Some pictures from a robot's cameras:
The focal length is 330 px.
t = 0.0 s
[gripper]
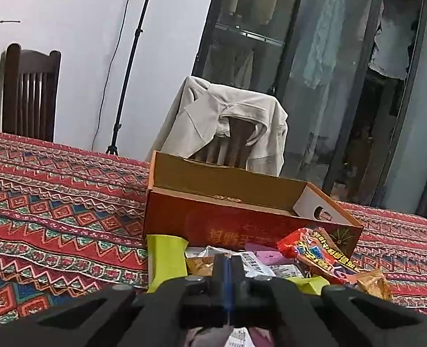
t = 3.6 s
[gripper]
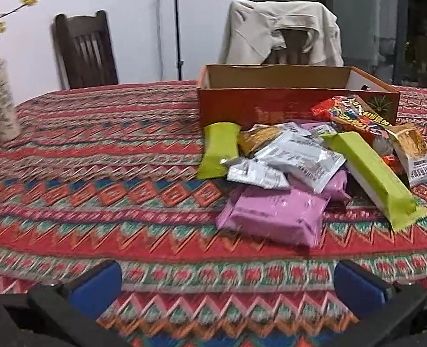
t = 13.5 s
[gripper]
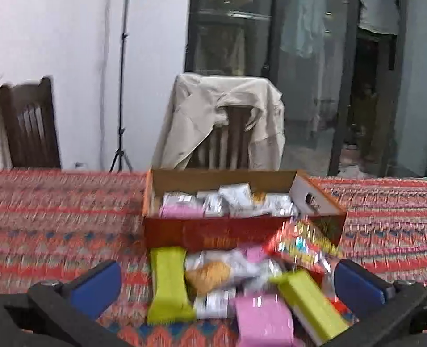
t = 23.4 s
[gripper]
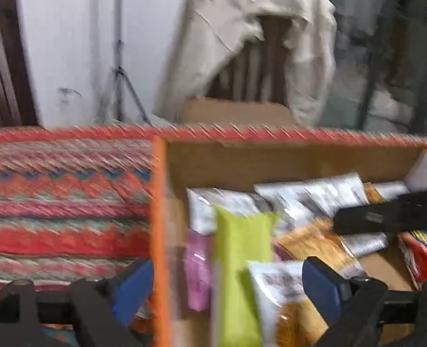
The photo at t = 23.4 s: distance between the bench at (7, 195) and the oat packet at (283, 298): 12.2 inches.
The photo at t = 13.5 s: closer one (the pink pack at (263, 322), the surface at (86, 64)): The pink pack at (263, 322).
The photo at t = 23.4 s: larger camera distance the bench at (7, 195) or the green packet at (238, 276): The bench.
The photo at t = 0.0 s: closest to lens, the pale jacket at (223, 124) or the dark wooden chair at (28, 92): The dark wooden chair.
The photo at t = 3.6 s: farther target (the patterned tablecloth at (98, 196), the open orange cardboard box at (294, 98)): The open orange cardboard box.
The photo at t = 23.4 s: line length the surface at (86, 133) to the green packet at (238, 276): 13.0 inches.
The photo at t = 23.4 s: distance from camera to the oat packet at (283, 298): 7.8 inches.
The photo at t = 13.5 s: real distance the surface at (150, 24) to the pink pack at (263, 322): 73.7 inches.
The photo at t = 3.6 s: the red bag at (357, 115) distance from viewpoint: 16.7 inches.
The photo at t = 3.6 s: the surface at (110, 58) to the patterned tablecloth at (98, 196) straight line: 41.8 inches.
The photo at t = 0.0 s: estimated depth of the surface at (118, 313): 3.1 inches.
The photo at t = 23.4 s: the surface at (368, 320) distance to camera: 2.8 inches.
